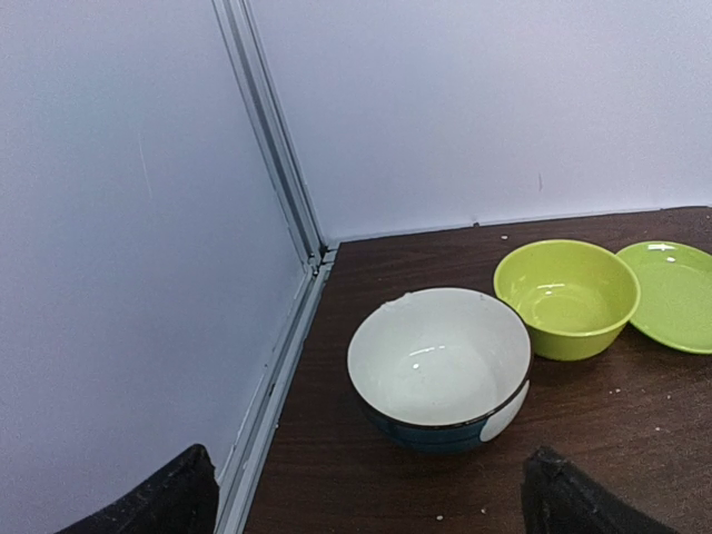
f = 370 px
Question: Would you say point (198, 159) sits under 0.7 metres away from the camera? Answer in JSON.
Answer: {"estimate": true}

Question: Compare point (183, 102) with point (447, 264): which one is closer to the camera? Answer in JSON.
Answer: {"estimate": "point (183, 102)"}

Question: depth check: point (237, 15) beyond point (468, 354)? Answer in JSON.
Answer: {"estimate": true}

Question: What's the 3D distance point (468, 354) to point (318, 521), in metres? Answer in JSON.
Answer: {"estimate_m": 0.151}

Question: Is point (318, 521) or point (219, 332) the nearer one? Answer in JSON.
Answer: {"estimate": "point (318, 521)"}

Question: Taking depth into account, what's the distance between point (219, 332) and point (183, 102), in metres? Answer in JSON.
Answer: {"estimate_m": 0.211}

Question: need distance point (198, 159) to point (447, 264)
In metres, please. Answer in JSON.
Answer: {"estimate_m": 0.273}

